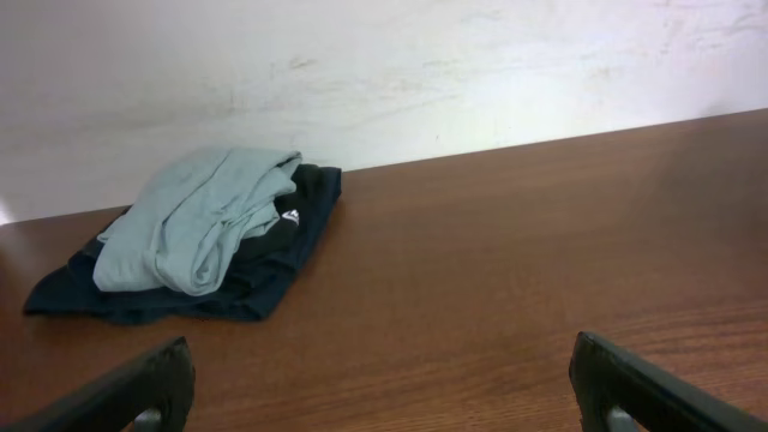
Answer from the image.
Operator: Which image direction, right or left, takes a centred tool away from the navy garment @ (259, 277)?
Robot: right
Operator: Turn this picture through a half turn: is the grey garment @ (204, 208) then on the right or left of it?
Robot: right
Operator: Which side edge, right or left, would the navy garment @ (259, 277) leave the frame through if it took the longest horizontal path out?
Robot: right
